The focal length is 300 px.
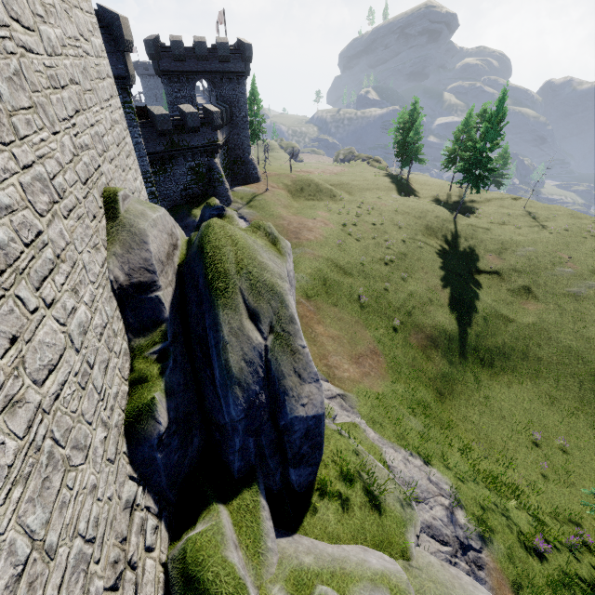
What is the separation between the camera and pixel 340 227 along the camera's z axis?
3462 cm

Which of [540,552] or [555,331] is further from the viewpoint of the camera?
[555,331]

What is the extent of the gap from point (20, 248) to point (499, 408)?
90.2ft

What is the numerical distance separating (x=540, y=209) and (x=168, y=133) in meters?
55.5

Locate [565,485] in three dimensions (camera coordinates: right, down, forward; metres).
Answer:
(15.61, 10.96, 17.31)

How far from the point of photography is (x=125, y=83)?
20.9 m

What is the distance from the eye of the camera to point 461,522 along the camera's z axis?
489 inches

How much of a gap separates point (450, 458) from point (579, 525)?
736 centimetres

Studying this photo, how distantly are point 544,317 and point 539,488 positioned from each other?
59.5 feet

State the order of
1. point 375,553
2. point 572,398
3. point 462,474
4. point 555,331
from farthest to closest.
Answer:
point 555,331
point 572,398
point 462,474
point 375,553

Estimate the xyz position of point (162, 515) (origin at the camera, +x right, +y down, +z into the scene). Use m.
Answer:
(-2.66, 4.29, 5.86)

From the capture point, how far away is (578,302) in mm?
29391

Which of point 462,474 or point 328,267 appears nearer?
point 462,474

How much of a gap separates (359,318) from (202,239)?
1820 cm

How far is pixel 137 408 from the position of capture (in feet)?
18.8

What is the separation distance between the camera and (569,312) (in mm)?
28531

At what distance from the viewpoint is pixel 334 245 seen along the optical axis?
97.8ft

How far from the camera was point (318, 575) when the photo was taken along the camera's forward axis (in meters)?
6.08

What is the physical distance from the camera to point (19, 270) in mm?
3436

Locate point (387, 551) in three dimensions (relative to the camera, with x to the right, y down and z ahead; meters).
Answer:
(2.41, 6.82, 7.98)

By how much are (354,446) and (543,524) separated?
34.3 feet

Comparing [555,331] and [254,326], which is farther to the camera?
[555,331]

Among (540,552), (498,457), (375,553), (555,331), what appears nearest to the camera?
(375,553)
